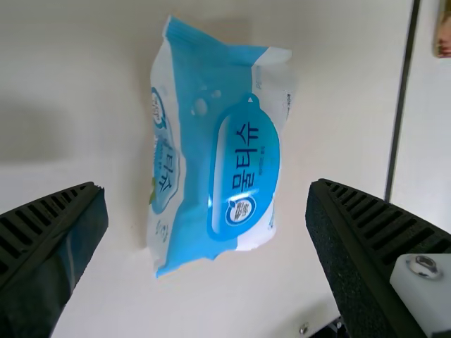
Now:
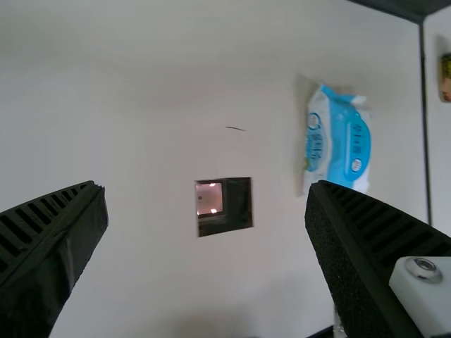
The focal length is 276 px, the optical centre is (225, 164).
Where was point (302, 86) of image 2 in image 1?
[145, 19]
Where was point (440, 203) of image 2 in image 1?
[399, 202]
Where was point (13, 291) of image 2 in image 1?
on the gripper
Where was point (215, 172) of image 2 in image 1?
out of view
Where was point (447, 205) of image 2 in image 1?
[407, 203]
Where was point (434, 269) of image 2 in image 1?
on the gripper
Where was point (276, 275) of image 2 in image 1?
out of view
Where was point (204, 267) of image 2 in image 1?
out of view
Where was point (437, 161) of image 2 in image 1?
[407, 148]
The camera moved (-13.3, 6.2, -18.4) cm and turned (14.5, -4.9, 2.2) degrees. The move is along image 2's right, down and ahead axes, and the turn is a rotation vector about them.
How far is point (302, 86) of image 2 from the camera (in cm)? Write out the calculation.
Same point in image 1: (145, 19)
Lens distortion: small
Without the rotation = (145, 19) rotated by (-14.5, 4.9, -2.2) degrees = (172, 103)
Disparity in x = 172 - 302 = -130 px
Pixels from centre = 172 - 225 = -53 px
Depth = (focal length * move right - pixels from centre * move ahead) / disparity = (276 * (-13.3) - (-53) * (-18.4)) / (-130) = (-3670.8 - 975.2) / (-130) = -4646 / (-130) = 35.7 cm
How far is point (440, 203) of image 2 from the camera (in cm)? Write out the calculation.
Same point in image 1: (399, 202)
Lens distortion: small
Without the rotation = (399, 202) rotated by (-14.5, 4.9, -2.2) degrees = (451, 274)
Disparity in y = 274 - 203 = 71 px
Pixels from centre = 274 - 164 = 110 px
Depth = (focal length * move down - pixels from centre * move ahead) / disparity = (276 * 6.2 - 110 * (-18.4)) / 71 = (1711.2 - (-2024)) / 71 = 3735.2 / 71 = 52.6 cm
